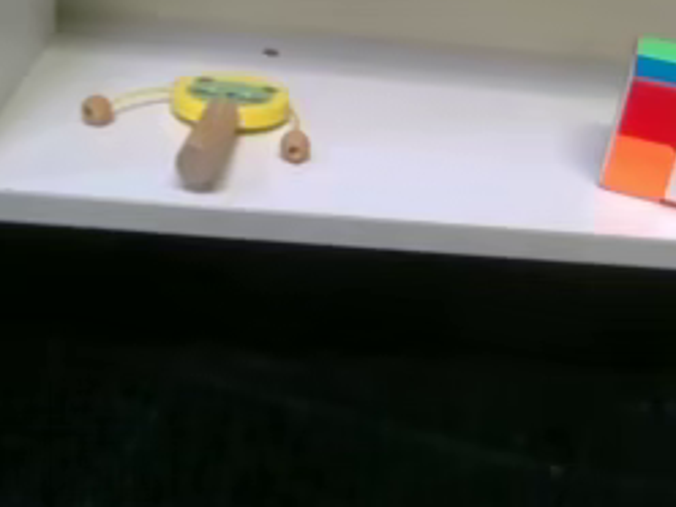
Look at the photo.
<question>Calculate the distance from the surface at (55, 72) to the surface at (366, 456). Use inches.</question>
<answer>8.6 inches</answer>
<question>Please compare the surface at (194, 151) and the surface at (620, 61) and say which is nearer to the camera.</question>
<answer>the surface at (194, 151)</answer>
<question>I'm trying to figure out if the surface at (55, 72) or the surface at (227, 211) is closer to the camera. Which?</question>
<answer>the surface at (227, 211)</answer>
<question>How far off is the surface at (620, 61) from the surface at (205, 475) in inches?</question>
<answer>13.5 inches</answer>
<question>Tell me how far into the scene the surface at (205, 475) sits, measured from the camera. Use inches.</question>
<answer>12.7 inches</answer>
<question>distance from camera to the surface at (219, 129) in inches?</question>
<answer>13.6 inches</answer>
